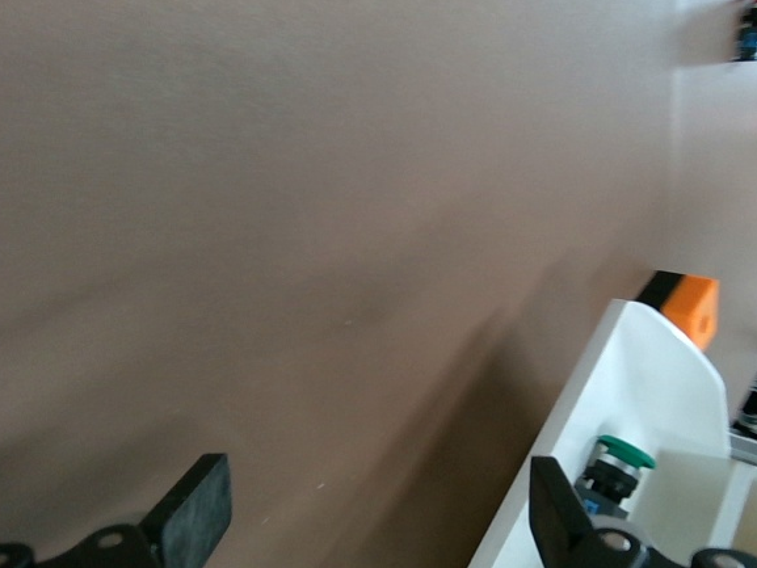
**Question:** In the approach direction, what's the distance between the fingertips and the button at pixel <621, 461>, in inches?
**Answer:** Roughly 7.1 in ahead of the tips.

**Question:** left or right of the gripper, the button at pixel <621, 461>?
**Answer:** My answer: right.

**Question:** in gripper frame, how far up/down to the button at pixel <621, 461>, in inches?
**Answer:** Move 2.8 in down.

